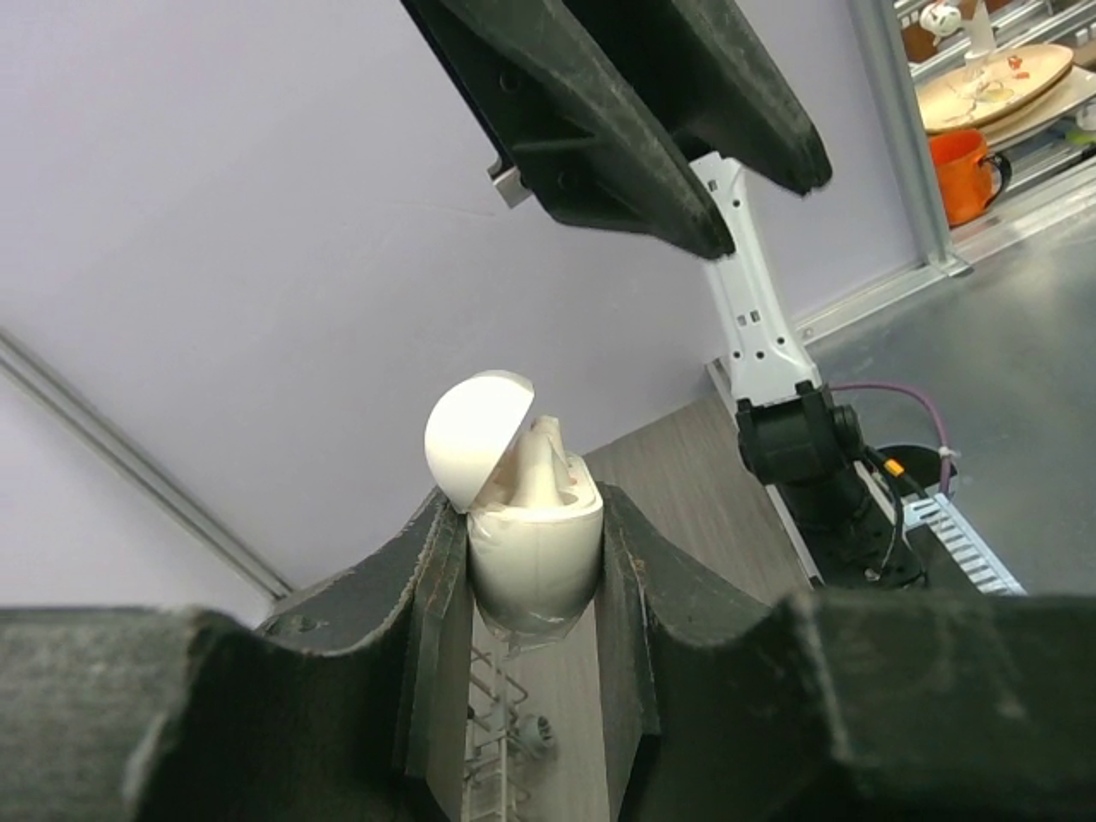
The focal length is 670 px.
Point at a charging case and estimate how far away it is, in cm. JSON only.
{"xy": [526, 495], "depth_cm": 11.2}
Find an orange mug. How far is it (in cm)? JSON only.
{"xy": [964, 163], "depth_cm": 75.9}
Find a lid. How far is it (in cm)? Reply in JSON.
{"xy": [473, 423], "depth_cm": 11.4}
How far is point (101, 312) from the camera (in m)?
0.79
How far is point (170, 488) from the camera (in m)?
0.92
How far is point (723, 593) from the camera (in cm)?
8.4
